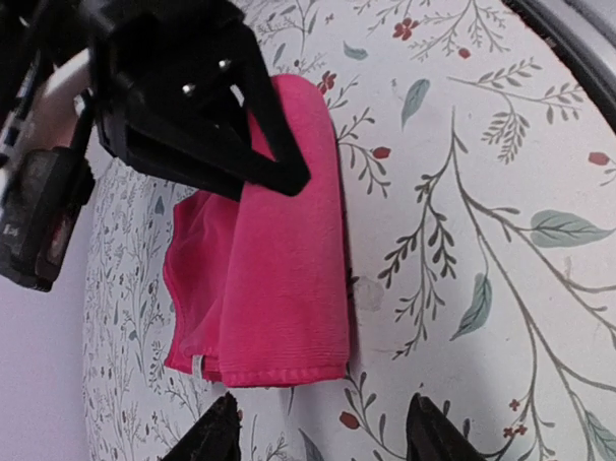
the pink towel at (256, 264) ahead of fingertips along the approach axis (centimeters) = 5.9
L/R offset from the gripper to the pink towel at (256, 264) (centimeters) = left 2.7
